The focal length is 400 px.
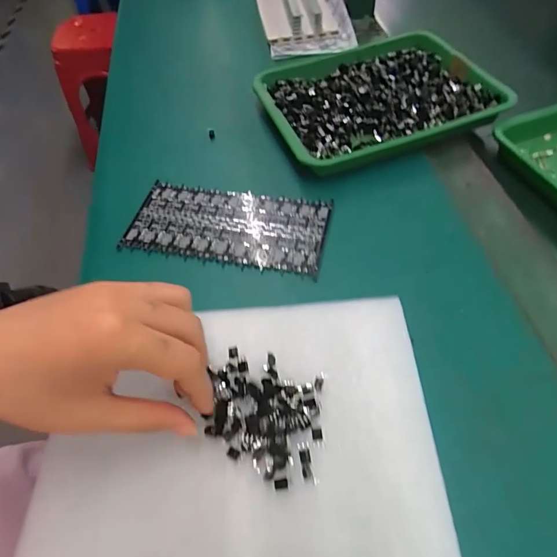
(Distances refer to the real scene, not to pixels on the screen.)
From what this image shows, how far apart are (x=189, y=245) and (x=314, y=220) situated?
4.06 inches

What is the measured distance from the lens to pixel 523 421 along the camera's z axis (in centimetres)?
23.4

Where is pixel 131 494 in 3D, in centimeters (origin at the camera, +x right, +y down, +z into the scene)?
(-7.8, 11.4, 21.2)

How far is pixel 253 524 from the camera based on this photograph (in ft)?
0.67

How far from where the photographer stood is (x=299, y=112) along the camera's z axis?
38.9 cm

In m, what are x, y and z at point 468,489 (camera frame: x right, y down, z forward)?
(0.108, 0.120, 0.227)

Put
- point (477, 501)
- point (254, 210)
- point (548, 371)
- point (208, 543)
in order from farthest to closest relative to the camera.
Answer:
point (254, 210)
point (548, 371)
point (477, 501)
point (208, 543)

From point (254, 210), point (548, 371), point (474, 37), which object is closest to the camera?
point (548, 371)

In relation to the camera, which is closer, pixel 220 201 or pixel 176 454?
pixel 176 454

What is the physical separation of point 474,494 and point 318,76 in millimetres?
407

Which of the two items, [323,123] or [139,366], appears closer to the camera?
[139,366]

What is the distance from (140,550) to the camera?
0.656 ft

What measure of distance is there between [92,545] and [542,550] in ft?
0.75

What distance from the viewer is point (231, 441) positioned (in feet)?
0.73

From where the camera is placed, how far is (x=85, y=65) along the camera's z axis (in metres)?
1.29

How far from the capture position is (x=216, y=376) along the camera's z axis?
24.0 cm

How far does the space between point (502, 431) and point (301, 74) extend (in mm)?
381

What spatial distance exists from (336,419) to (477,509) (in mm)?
92

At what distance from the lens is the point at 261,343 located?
0.25 metres

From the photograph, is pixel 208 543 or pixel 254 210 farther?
pixel 254 210

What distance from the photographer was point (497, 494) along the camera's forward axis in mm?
223

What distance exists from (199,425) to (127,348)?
7.8 cm

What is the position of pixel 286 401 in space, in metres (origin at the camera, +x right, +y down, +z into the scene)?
(0.005, 0.070, 0.228)
